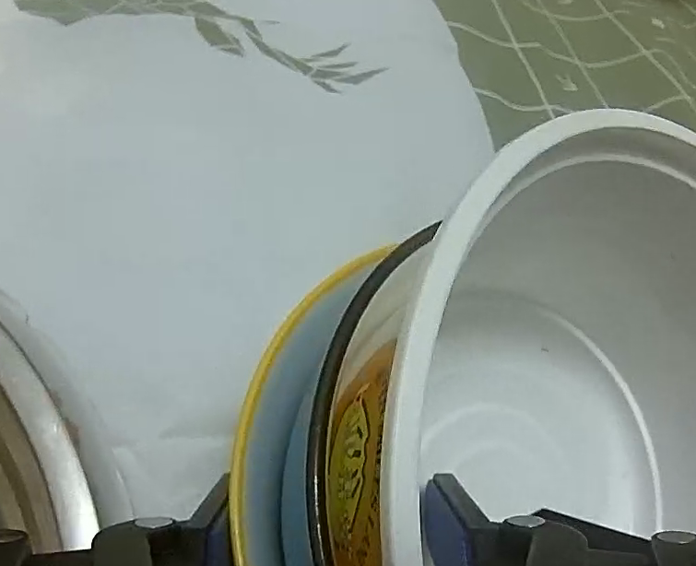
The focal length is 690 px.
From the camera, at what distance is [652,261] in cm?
16.6

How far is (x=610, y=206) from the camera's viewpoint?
16.0 centimetres

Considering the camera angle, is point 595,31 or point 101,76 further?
point 595,31

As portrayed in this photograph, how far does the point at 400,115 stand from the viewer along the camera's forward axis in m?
0.293

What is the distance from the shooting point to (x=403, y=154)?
0.281m

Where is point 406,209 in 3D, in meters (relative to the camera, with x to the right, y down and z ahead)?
(0.022, -0.028, 0.266)

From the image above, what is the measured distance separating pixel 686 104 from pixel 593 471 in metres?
0.298

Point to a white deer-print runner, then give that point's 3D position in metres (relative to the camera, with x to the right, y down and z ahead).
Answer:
[149,24], at (-0.085, -0.113, 0.277)

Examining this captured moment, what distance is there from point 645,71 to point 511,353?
0.295 metres

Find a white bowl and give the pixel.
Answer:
(656, 364)

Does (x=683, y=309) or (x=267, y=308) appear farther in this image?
(x=267, y=308)

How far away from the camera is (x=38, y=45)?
0.253 m

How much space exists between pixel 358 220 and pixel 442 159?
0.188 feet

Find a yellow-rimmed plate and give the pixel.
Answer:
(257, 446)

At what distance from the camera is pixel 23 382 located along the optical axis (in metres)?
0.135

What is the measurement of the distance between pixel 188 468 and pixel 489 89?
0.234 meters

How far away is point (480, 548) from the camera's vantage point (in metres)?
0.098

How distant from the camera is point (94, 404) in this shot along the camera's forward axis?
187 mm

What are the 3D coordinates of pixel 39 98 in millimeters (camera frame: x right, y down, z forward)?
(-117, -72, 240)

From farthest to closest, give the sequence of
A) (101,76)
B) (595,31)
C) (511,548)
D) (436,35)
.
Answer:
(595,31) > (436,35) > (101,76) > (511,548)

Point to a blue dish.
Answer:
(291, 503)
